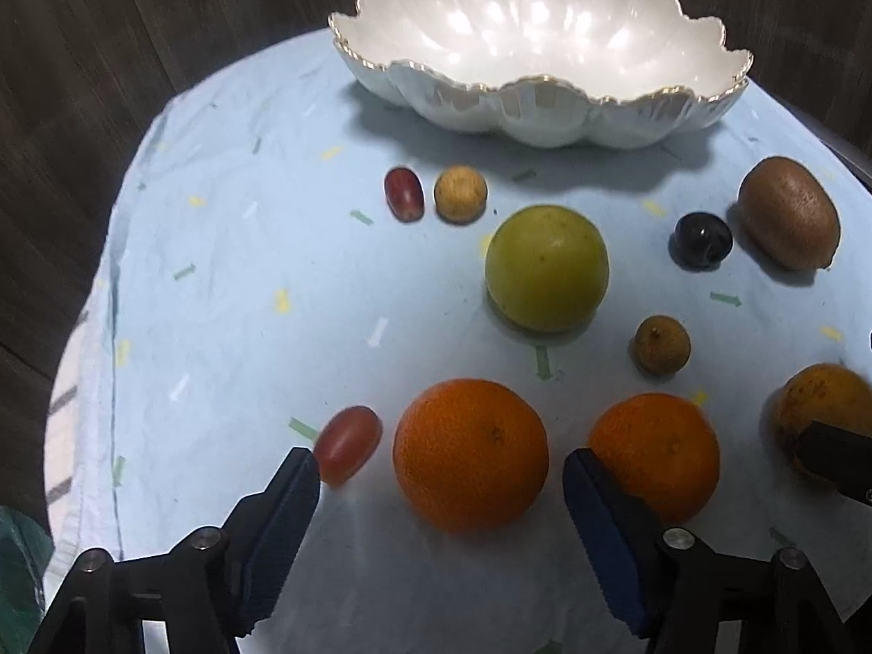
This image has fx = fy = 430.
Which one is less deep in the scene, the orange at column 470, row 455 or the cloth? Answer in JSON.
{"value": "orange"}
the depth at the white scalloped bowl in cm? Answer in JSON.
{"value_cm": 28.4}
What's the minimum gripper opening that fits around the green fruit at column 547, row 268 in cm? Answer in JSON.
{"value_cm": 4.5}
